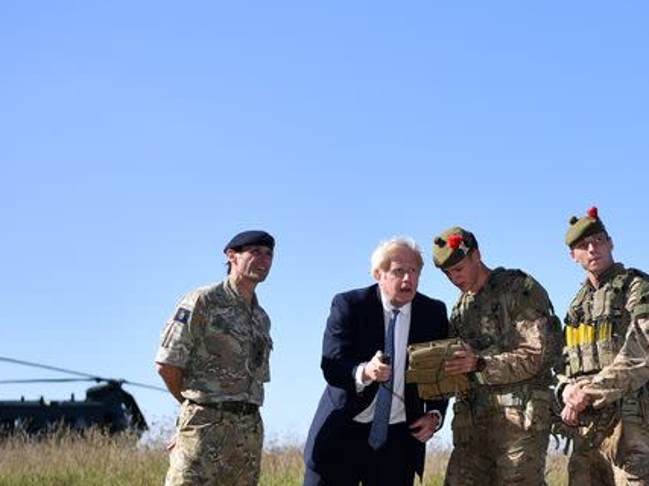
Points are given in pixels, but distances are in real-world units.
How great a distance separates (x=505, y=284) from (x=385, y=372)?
1013 millimetres

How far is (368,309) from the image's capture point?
6.63 m

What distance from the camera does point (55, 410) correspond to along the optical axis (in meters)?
25.1

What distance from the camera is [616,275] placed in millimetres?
6058

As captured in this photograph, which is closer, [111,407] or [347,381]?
[347,381]

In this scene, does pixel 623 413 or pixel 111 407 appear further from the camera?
pixel 111 407

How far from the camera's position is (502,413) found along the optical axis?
6279 mm

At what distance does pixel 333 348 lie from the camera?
6546 mm

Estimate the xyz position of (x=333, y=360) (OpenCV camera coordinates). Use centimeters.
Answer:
(6, 78, 651)

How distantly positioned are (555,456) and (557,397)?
31.4 feet

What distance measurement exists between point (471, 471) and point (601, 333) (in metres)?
1.31

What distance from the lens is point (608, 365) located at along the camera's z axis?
5.83 metres

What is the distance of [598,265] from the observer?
242 inches

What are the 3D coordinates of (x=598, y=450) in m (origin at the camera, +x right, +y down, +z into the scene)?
(1.70, 1.29, 5.99)

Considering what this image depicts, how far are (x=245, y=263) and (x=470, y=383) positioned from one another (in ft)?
5.43

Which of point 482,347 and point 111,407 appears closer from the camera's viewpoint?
point 482,347

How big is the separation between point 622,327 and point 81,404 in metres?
21.2

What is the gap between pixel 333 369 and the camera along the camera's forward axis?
6507 mm

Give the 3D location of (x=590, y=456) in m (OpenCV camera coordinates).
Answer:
(1.67, 1.34, 6.04)

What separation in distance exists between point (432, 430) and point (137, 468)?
29.5 ft

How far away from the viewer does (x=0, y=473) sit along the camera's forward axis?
14.6 metres
